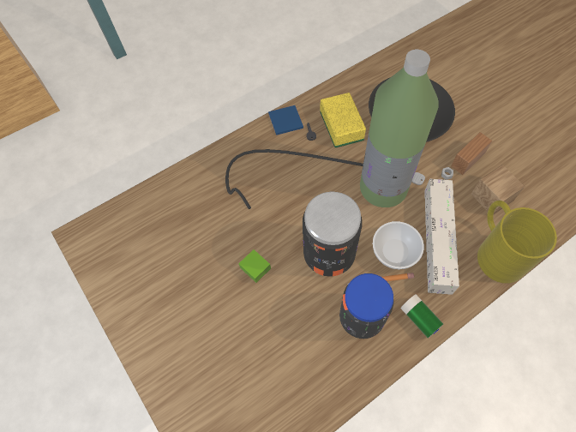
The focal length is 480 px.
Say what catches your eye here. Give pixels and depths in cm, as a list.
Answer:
- block [471, 153]: 83.2 cm
- jar [331, 233]: 66.6 cm
- bowl [398, 245]: 79.9 cm
- cube [497, 188]: 78.4 cm

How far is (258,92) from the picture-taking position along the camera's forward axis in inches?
74.79

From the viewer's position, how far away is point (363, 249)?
0.803m

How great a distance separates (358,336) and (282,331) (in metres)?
0.119

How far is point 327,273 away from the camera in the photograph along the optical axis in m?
0.764

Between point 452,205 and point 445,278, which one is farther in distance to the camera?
point 452,205

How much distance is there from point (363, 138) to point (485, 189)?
0.791 ft

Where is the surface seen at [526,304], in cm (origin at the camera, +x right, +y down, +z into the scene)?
(75.8, 28.2, 146.3)

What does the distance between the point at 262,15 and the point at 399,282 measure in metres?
1.672

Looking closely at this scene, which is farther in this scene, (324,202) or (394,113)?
(324,202)

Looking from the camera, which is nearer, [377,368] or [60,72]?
[377,368]

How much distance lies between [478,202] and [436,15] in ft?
5.027

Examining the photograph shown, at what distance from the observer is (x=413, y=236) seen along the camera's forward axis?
788 millimetres

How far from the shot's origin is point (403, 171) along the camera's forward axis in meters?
0.731

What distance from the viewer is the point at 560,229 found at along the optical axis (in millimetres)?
803

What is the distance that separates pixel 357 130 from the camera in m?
0.870

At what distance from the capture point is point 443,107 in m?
0.906

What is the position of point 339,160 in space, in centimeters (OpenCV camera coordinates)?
(9.7, -10.2, 87.9)
